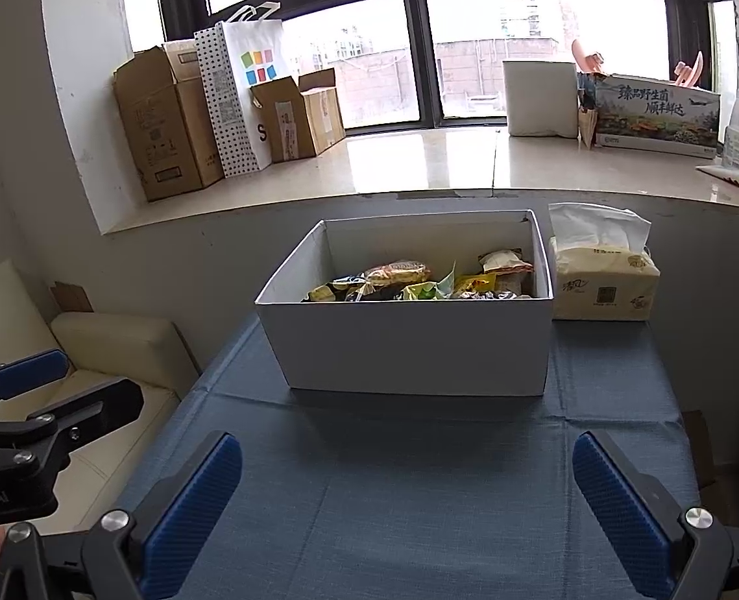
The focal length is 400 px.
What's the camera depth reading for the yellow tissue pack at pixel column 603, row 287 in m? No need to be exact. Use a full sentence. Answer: The yellow tissue pack at pixel column 603, row 287 lies at roughly 0.41 meters from the camera.
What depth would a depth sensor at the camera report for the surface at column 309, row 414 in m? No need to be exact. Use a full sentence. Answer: Looking through the camera, the surface at column 309, row 414 is about 0.42 meters away.
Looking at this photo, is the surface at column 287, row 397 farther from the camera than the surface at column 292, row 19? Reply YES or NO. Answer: NO.
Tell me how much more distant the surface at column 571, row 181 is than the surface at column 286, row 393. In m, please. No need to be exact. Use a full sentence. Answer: Subtracting the depth of the surface at column 286, row 393 from that of the surface at column 571, row 181 gives 0.07 meters.
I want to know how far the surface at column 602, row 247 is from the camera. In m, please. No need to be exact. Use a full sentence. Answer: From the viewpoint of this photo, the surface at column 602, row 247 is 0.42 meters away.
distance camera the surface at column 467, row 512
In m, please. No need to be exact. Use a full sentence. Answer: From the viewpoint of this photo, the surface at column 467, row 512 is 0.29 meters away.
